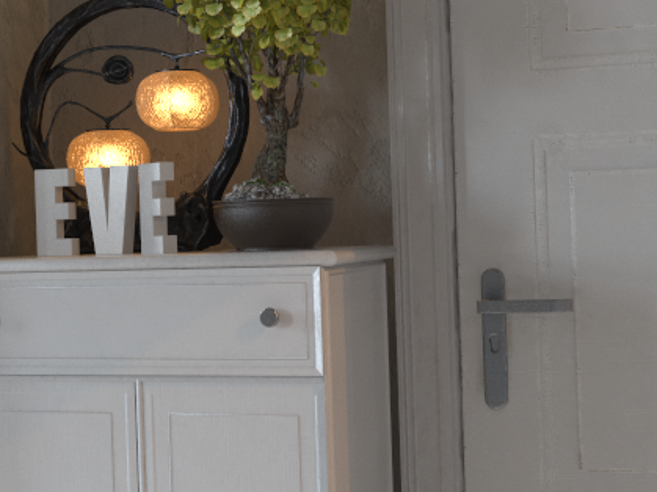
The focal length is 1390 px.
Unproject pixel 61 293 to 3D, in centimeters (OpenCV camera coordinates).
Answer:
(-40, 7, 208)

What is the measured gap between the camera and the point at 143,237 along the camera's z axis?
213 centimetres

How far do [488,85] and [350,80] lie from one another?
0.79 feet

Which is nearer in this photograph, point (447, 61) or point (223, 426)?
point (223, 426)

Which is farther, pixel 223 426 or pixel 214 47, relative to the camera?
pixel 214 47

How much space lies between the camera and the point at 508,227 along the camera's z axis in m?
2.29

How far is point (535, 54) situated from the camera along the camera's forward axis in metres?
2.27

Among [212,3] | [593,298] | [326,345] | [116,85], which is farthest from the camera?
[116,85]

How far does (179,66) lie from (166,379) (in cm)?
67

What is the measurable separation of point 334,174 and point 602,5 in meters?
0.52

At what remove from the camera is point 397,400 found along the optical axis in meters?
2.37

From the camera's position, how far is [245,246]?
2.13m

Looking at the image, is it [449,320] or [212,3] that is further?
[449,320]

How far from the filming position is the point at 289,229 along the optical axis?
210cm

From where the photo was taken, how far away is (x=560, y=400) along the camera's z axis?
2.27m

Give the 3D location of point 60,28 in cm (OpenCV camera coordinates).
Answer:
(-45, -37, 233)

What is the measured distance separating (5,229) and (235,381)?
61 cm

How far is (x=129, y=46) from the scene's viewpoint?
2.32 meters

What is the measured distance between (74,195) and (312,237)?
0.47m

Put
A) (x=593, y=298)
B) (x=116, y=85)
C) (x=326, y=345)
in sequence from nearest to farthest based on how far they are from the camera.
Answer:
(x=326, y=345)
(x=593, y=298)
(x=116, y=85)

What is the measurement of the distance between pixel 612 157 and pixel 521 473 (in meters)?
0.53

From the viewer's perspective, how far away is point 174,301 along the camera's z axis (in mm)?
2027

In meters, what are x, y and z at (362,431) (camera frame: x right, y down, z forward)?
(0.05, 0.28, 2.13)
